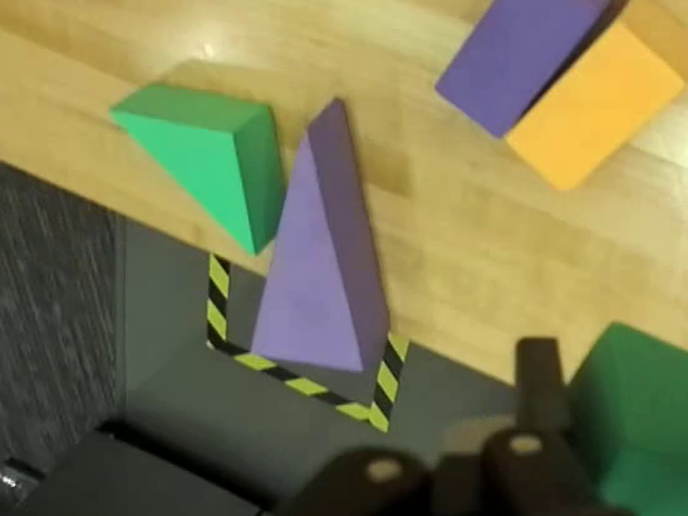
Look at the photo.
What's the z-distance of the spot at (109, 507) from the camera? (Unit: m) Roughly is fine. 2.44 m.
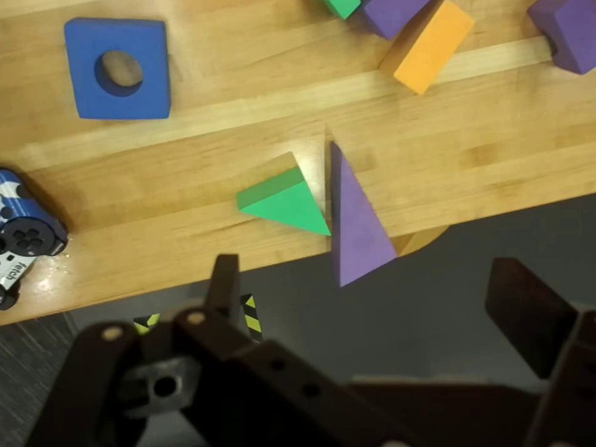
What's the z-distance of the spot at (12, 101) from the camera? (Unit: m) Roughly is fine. 0.39 m.
